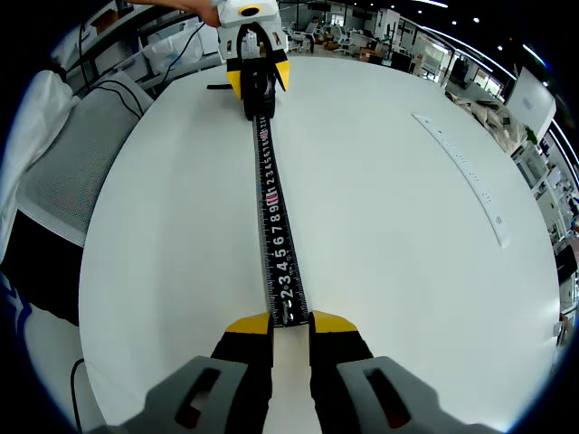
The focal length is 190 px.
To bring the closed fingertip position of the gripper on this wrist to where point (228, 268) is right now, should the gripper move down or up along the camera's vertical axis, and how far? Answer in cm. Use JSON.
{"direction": "up", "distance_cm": 2.6}

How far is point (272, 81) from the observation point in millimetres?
200

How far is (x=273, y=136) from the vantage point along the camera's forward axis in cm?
21.8

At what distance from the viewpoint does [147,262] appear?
139 mm

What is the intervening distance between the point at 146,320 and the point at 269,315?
0.119m

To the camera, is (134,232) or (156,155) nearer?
(134,232)

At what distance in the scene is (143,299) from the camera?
0.122 metres

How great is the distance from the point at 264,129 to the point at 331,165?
0.312ft

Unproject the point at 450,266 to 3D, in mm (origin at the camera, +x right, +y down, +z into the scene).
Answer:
(158, 43, 141)

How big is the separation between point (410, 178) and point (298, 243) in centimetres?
15.7

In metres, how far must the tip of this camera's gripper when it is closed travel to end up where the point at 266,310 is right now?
0.023

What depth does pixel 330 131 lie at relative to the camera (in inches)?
8.93

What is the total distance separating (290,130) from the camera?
8.85 inches

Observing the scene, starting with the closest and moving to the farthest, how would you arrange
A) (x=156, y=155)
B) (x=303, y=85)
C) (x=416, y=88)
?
1. (x=156, y=155)
2. (x=303, y=85)
3. (x=416, y=88)

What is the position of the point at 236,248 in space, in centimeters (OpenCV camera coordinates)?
(-4.6, 2.0, 15.0)

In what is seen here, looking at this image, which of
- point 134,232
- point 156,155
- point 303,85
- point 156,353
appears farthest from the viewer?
point 303,85

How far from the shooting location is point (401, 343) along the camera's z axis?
0.112 metres

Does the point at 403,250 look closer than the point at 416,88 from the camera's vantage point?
Yes

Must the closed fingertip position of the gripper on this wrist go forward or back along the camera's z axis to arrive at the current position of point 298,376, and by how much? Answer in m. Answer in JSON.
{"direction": "back", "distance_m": 0.022}

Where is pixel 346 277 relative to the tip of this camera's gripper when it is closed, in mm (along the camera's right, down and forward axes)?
(38, -20, 14)

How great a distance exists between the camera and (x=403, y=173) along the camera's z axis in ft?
0.642

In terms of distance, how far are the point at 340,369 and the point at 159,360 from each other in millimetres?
149

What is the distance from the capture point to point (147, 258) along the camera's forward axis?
0.462 feet

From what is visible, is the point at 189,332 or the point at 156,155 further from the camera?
the point at 156,155

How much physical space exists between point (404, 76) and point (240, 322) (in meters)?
0.866

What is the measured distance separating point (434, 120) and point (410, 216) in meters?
0.317

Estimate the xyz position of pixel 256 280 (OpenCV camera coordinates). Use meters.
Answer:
(-0.027, 0.043, 0.138)
